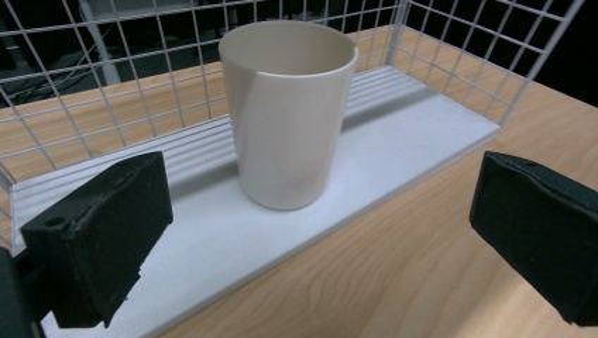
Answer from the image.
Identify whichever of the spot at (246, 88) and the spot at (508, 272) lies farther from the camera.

The spot at (508, 272).

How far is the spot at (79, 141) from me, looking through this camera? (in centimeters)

26.8 centimeters.

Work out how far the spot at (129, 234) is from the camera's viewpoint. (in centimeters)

6.8 centimeters.

